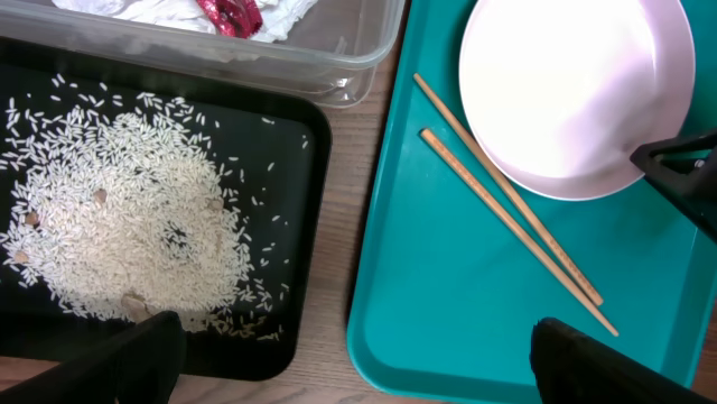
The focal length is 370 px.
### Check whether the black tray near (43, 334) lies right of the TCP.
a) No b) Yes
a

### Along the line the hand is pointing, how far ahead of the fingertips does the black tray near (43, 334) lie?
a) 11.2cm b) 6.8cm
a

